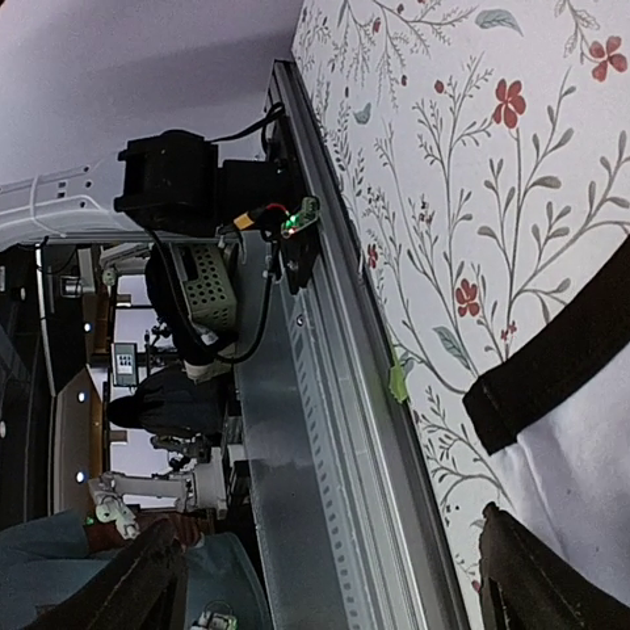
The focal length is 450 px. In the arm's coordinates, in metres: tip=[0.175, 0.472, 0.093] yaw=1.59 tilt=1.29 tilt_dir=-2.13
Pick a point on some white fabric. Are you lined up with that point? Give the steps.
White fabric: pixel (628, 475)
Where the gripper would land if lowered vertically: (569, 485)
Gap right in the picture ≈ 0.022 m
Gap up in the picture ≈ 0.007 m
Picture right, in the arm's axes = (cos(yaw), sin(yaw)) = (cos(1.59), sin(1.59)) = (-0.019, 1.000)
Picture up, in the arm's axes = (-sin(yaw), cos(yaw)) = (-1.000, -0.019)
Move = gap right × picture right + gap up × picture up = 0.022 × (-0.019, 1.000) + 0.007 × (-1.000, -0.019) = (-0.007, 0.022) m
New position = tip + move = (0.175, 0.472) + (-0.007, 0.022) = (0.168, 0.494) m
Length of the move = √((-0.007)² + 0.022²) = 0.023 m
Lined up (within 0.02 m)? 0.023 ≥ 0.02, so no
